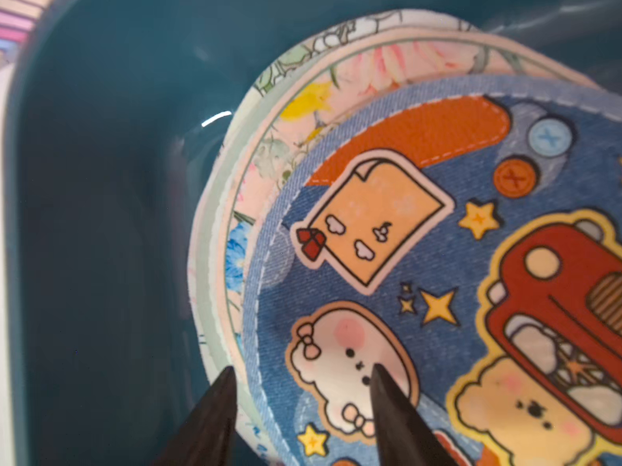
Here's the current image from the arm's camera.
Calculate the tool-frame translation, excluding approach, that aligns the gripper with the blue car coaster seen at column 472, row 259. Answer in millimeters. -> Right: 59 millimeters, up: 36 millimeters
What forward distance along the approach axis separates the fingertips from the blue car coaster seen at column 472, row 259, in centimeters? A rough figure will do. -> About 2 centimeters
